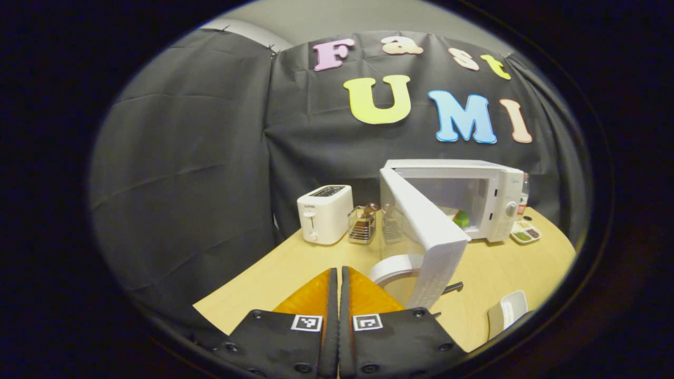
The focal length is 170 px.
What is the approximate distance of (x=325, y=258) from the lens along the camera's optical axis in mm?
476

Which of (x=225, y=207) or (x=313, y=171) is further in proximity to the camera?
(x=313, y=171)

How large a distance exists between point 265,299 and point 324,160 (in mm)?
722

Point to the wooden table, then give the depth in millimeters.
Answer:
[295, 268], 426 millimeters

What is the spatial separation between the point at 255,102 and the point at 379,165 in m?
0.817

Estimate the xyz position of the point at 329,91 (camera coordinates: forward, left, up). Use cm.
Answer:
(76.4, 4.4, 62.5)

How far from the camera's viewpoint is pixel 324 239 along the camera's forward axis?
1.766 feet

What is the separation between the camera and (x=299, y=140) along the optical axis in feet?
2.746

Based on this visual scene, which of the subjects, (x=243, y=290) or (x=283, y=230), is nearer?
(x=243, y=290)

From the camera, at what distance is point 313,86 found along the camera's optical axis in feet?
2.569

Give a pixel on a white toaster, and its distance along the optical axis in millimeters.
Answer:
(325, 213), 515 millimeters

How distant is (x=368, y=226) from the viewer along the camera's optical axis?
20.73 inches

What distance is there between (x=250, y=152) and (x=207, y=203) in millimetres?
375

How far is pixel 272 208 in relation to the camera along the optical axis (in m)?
1.000

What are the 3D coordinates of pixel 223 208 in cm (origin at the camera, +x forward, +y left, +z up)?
(64.3, 52.4, -8.4)

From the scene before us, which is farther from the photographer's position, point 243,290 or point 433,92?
point 433,92

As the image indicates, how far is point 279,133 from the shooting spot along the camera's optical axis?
849mm

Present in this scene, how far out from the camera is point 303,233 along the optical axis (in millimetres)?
567

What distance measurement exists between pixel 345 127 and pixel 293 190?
1.607 ft

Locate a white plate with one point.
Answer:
(525, 233)

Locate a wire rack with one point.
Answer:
(362, 224)

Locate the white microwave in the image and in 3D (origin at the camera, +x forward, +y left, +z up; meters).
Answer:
(474,181), at (0.416, -0.448, 0.040)
